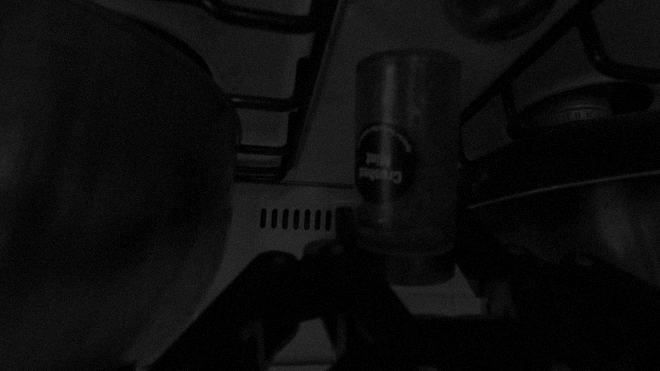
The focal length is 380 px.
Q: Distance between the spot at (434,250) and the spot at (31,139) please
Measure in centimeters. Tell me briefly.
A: roughly 13.4 centimeters
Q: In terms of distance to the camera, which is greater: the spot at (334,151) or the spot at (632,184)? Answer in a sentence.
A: I'd go with the spot at (334,151).
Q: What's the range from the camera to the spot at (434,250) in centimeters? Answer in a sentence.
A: Its depth is about 13.7 centimeters.
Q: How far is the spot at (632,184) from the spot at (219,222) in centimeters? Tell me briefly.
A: About 18.5 centimeters, straight-line.
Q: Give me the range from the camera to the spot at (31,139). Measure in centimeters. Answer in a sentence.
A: I'd say 11.2 centimeters.
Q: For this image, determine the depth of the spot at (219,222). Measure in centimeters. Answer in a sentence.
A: The camera is 17.3 centimeters from the spot at (219,222).
